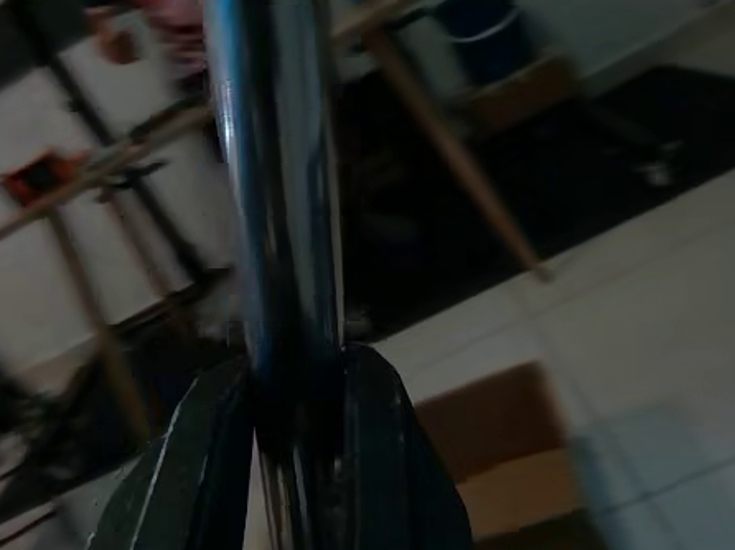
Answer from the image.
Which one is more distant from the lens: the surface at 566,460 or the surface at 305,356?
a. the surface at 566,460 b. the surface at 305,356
a. the surface at 566,460
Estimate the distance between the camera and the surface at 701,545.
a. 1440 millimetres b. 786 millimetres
b. 786 millimetres
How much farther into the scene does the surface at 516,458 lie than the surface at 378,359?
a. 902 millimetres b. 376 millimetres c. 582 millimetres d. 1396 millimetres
a. 902 millimetres
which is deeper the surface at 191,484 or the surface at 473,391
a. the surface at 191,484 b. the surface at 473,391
b. the surface at 473,391
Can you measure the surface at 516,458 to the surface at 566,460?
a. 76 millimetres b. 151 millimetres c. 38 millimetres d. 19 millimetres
a. 76 millimetres
